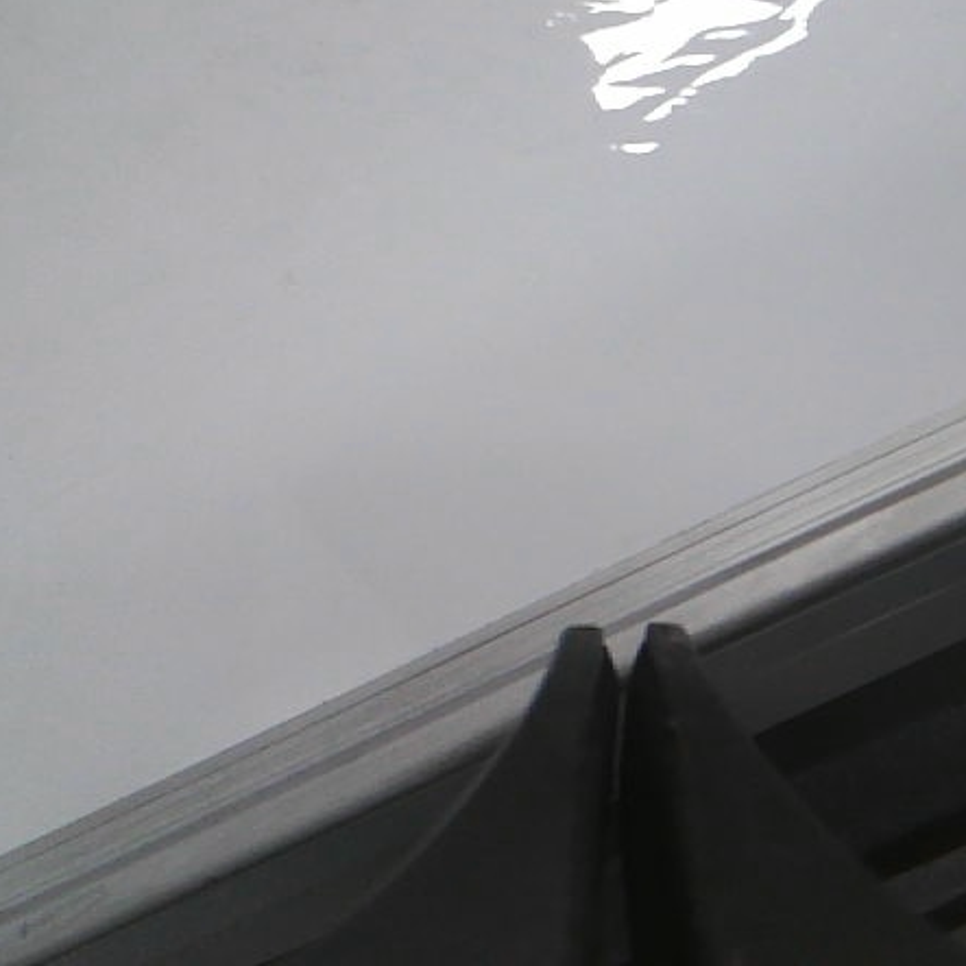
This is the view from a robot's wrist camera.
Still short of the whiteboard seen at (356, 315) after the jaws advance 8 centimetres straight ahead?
Yes
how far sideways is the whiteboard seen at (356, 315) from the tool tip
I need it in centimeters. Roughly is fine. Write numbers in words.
Left by five centimetres
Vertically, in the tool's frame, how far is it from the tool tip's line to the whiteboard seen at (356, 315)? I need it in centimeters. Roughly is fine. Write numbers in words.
Up by one centimetre
